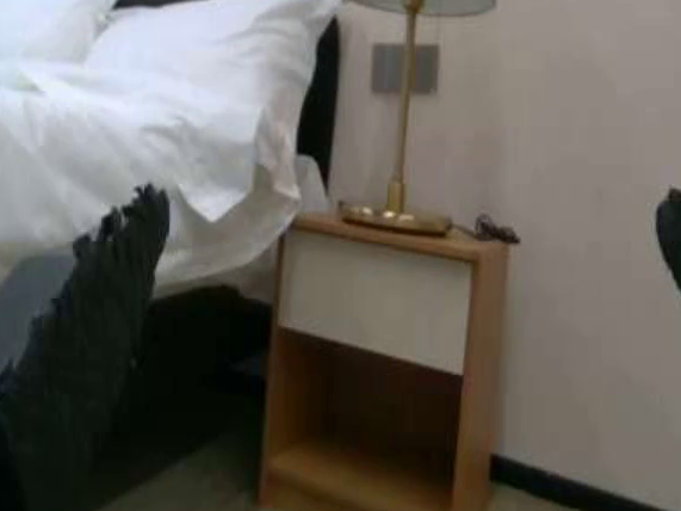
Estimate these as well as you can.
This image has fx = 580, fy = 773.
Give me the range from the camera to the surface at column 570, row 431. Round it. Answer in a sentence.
Seen from the camera, the surface at column 570, row 431 lies at a depth of 127 centimetres.

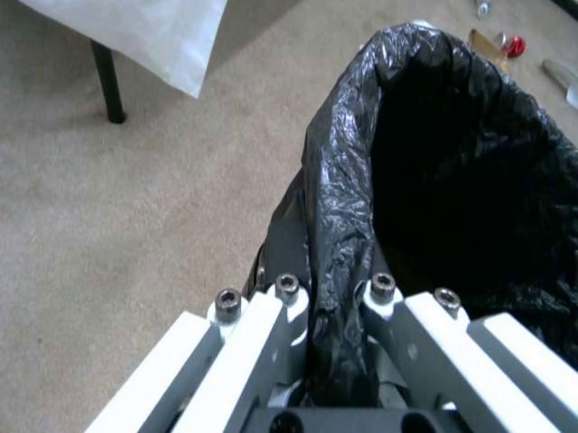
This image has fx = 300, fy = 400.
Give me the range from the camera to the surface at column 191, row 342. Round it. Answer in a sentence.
Seen from the camera, the surface at column 191, row 342 lies at a depth of 7 centimetres.

